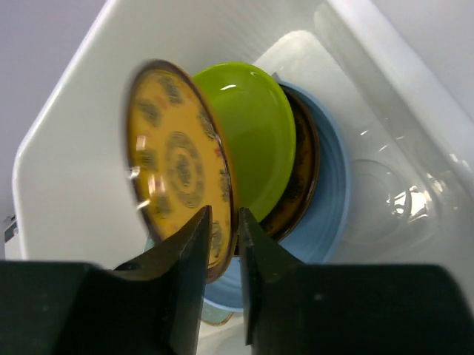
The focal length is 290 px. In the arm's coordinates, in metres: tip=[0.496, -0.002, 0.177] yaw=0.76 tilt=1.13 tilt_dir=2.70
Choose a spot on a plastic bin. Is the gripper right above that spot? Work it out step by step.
Plastic bin: at (336, 48)
Spot straight below the gripper: (294, 215)
Gap right in the image: about 0.021 m
Gap up in the image: about 0.144 m
Image right, in the arm's axes = (cos(yaw), sin(yaw)) = (cos(0.76), sin(0.76)) = (0.725, 0.689)
Image up, in the arm's axes = (-sin(yaw), cos(yaw)) = (-0.689, 0.725)
Move = gap right * image right + gap up * image up = 0.021 * (0.725, 0.689) + 0.144 * (-0.689, 0.725) = (-0.084, 0.119) m
Target = tip + move = (0.496, -0.002) + (-0.084, 0.119) = (0.412, 0.117) m
Length of the move = sqrt((-0.084)^2 + 0.119^2) = 0.146 m
Lined up (within 0.02 m)? 0.146 >= 0.02, so no
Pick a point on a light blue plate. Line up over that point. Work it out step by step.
Light blue plate: at (315, 238)
Spot straight below the gripper: (294, 215)
Gap right in the image: about 0.010 m
Gap up in the image: about -0.017 m
Image right, in the arm's axes = (cos(yaw), sin(yaw)) = (cos(0.76), sin(0.76)) = (0.725, 0.689)
Image up, in the arm's axes = (-sin(yaw), cos(yaw)) = (-0.689, 0.725)
Move = gap right * image right + gap up * image up = 0.010 * (0.725, 0.689) + (-0.017) * (-0.689, 0.725) = (0.019, -0.005) m
Target = tip + move = (0.496, -0.002) + (0.019, -0.005) = (0.515, -0.007) m
Length of the move = sqrt(0.019^2 + (-0.005)^2) = 0.01965 m
Lined up to begin with (within 0.02 m)? 0.01965 < 0.02, so yes
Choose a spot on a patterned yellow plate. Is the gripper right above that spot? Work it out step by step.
Patterned yellow plate: at (181, 171)
Spot straight below the gripper: (294, 215)
Gap right in the image: about -0.055 m
Gap up in the image: about 0.029 m
Image right, in the arm's axes = (cos(yaw), sin(yaw)) = (cos(0.76), sin(0.76)) = (0.725, 0.689)
Image up, in the arm's axes = (-sin(yaw), cos(yaw)) = (-0.689, 0.725)
Move = gap right * image right + gap up * image up = -0.055 * (0.725, 0.689) + 0.029 * (-0.689, 0.725) = (-0.060, -0.017) m
Target = tip + move = (0.496, -0.002) + (-0.060, -0.017) = (0.436, -0.019) m
Length of the move = sqrt((-0.060)^2 + (-0.017)^2) = 0.062 m
Lined up (within 0.02 m)? 0.062 >= 0.02, so no
